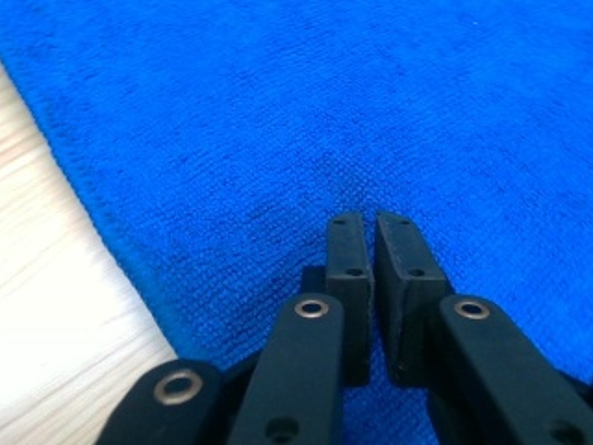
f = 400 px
- the depth at point column 280, row 377 in centimeters? Reply in plain English.
- 5.5 centimeters, roughly.
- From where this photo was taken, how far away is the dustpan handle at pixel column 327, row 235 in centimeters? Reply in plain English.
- I don't see any dustpan handle in this image.
- What distance is the towel at pixel column 399, row 112 from the camera at in centimeters? Reply in plain English.
- About 17.6 centimeters.
